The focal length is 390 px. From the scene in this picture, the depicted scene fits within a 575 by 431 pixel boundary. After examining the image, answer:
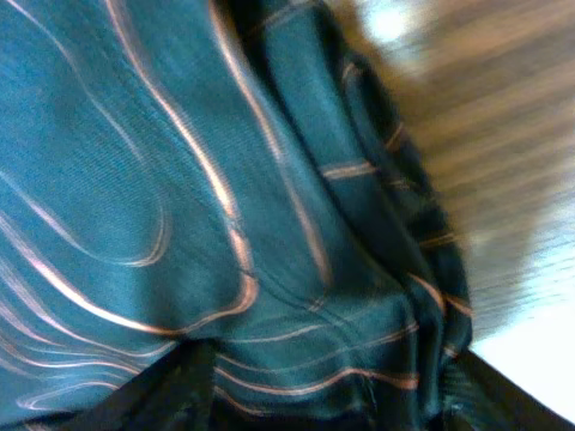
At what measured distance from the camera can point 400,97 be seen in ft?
0.219

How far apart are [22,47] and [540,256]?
0.107m

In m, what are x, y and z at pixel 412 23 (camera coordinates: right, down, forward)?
(0.020, -0.031, 0.061)

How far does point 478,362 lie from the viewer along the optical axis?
0.073 meters

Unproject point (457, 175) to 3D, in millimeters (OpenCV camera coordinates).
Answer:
(32, -8, 71)

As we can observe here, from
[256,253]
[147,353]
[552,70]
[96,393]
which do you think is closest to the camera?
[552,70]

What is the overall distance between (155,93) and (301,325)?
0.179 feet

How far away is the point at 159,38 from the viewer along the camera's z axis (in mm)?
66

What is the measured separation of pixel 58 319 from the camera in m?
0.108

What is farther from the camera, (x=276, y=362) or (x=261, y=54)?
(x=276, y=362)

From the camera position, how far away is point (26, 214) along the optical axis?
9.4cm

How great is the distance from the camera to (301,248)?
0.076m

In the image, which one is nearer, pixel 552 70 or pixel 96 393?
pixel 552 70

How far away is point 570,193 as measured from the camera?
67 mm

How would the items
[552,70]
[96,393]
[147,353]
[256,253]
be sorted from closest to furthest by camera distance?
[552,70], [256,253], [147,353], [96,393]

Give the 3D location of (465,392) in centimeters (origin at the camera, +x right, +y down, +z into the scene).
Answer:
(3.3, 3.3, 7.0)

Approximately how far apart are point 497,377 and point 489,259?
0.023 metres

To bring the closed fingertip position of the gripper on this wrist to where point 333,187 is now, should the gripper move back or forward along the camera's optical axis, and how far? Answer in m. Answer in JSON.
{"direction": "back", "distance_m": 0.023}

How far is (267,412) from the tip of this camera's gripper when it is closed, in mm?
24

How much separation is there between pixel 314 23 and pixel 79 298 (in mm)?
85

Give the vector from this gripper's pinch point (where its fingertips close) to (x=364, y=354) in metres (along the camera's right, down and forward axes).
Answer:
(0.009, -0.004, -0.010)

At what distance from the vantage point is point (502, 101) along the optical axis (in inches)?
2.47

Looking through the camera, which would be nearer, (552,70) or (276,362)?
(552,70)

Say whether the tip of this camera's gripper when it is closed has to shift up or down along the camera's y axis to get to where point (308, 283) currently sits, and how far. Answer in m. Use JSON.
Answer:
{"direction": "up", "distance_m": 0.021}

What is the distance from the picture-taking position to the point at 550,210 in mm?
70

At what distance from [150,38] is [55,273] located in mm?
65

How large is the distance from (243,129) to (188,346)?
48 millimetres
